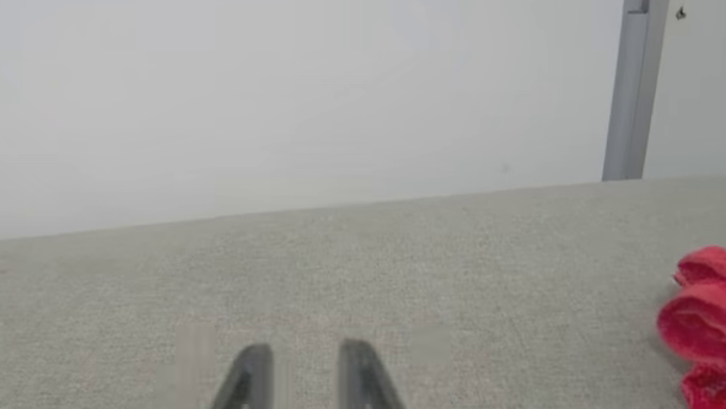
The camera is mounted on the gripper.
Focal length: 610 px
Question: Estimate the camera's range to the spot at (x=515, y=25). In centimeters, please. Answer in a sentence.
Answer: The estimated depth of the spot at (x=515, y=25) from the camera is 61.5cm.

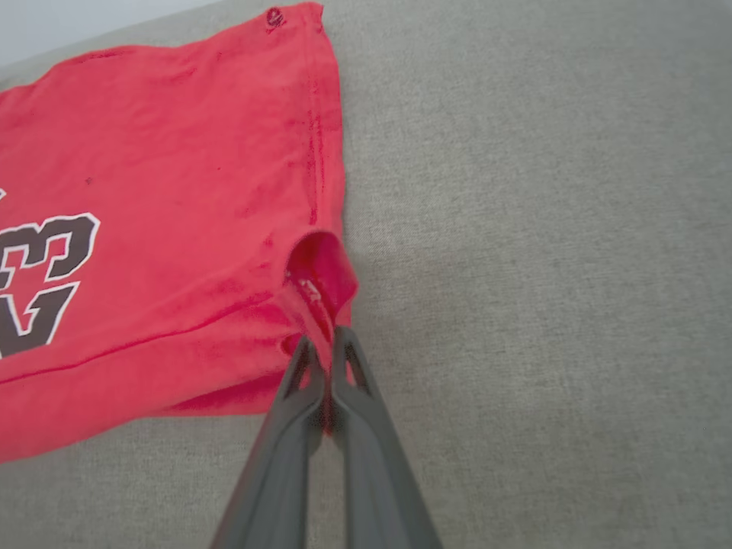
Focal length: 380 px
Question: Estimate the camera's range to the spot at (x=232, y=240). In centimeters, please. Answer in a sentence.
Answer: The estimated depth of the spot at (x=232, y=240) from the camera is 17.7cm.

